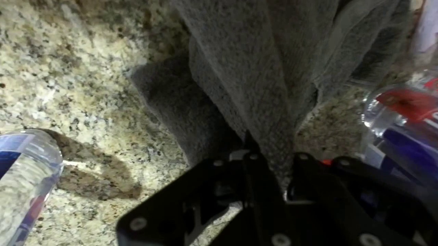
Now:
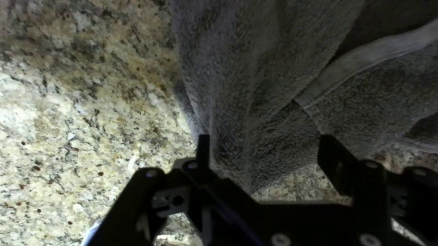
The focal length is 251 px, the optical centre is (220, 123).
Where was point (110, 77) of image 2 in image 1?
out of view
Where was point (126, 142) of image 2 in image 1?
[33, 56]
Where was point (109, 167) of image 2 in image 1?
[11, 81]
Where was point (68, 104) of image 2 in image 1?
out of view
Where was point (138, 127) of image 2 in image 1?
[48, 41]
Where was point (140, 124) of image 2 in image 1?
[50, 38]
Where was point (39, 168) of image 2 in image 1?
out of view
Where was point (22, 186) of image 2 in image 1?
out of view
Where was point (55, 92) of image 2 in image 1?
out of view
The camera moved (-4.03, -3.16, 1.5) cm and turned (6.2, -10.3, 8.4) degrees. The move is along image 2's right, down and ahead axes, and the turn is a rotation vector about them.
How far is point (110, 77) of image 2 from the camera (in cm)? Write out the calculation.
Match in image 1: out of view, so can't triangulate
Depth ≈ 22.4 cm
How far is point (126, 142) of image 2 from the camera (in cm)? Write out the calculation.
Match in image 1: (33, 56)
Lens distortion: small
Without the rotation = (33, 56) rotated by (-6.2, 10.3, -8.4) degrees = (93, 111)
Parallax in x = 93 − 126 = -33 px
Pixels from centre = 93 − 220 = -127 px
Depth = (focal length × move right − pixels from centre × move ahead) ÷ parallax = (251 × (-4.03) − (-127) × 1.5) ÷ (-33) = (-1011.53 − (-190.5)) ÷ (-33) = -821.03 ÷ (-33) = 24.9 cm
